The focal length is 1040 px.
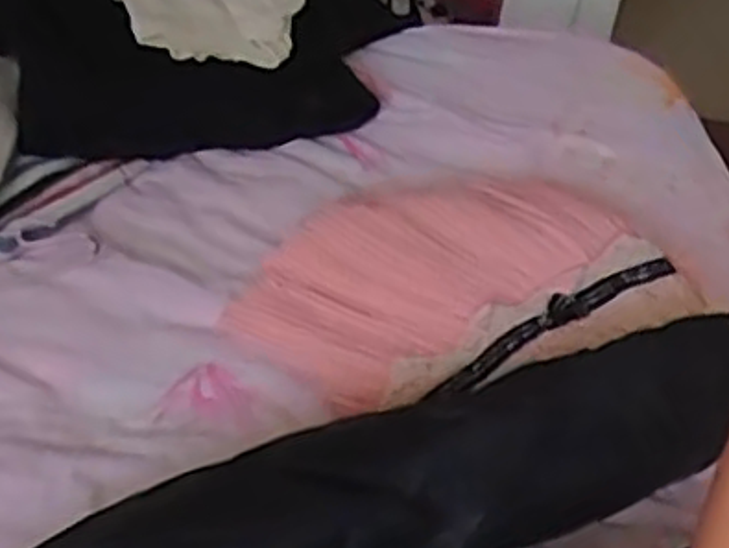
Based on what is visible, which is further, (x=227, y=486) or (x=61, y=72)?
(x=61, y=72)

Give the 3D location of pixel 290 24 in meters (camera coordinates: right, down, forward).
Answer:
(-0.067, -0.225, 0.934)

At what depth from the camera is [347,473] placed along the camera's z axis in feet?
1.705

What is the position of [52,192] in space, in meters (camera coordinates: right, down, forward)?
(-0.239, -0.062, 0.802)

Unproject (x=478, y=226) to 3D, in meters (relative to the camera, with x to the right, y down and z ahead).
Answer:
(0.089, -0.037, 0.802)

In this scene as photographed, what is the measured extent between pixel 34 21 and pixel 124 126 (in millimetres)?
113

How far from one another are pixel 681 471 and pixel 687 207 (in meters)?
0.376

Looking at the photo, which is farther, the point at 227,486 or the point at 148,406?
the point at 148,406

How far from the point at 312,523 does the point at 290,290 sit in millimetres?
266

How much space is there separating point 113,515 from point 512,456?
0.206 meters

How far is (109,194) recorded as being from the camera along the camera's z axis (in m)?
0.846

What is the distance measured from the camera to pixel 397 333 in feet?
2.309

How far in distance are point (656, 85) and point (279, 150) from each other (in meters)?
0.435

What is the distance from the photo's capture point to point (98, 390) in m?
0.699

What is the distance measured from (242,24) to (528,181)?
289 millimetres

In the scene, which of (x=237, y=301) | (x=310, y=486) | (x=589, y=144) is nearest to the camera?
(x=310, y=486)

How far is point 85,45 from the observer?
0.860 m

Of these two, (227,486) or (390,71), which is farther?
(390,71)

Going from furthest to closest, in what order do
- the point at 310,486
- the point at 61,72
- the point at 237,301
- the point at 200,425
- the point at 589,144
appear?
1. the point at 589,144
2. the point at 61,72
3. the point at 237,301
4. the point at 200,425
5. the point at 310,486

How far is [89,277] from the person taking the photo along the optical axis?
769 mm

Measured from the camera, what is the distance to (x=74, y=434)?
0.664 m

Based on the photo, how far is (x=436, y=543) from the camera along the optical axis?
0.544 metres

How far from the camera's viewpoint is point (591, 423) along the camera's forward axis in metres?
0.583
